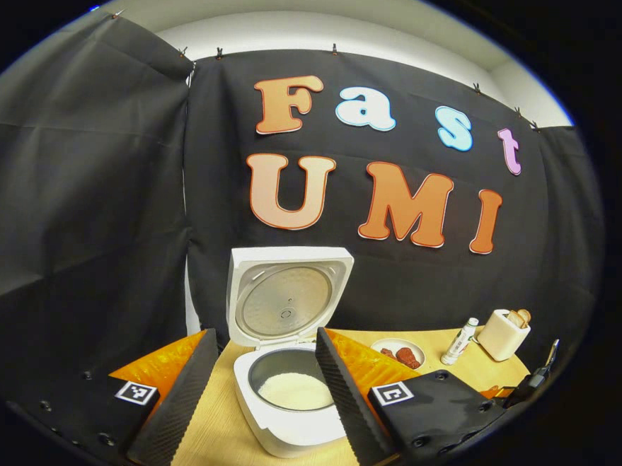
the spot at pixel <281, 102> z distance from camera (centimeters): 74.1
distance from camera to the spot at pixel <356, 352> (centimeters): 11.3
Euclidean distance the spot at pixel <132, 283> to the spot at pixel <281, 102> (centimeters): 91.2
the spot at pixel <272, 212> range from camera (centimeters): 82.8
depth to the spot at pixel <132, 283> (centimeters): 53.2
